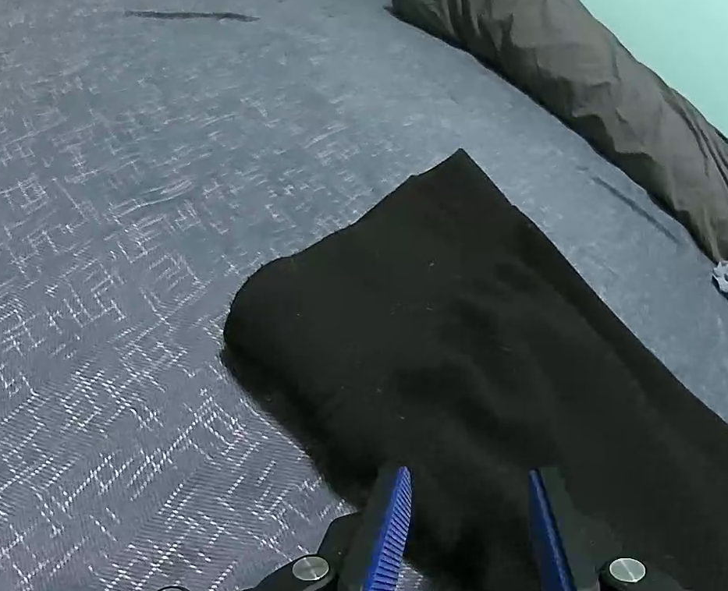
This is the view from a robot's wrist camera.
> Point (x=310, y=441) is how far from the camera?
155 millimetres.
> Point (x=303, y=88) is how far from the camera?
360 millimetres.
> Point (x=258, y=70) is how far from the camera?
349 millimetres.
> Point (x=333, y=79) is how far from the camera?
405 millimetres.
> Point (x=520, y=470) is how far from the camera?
164 millimetres.
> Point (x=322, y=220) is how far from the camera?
245 millimetres.
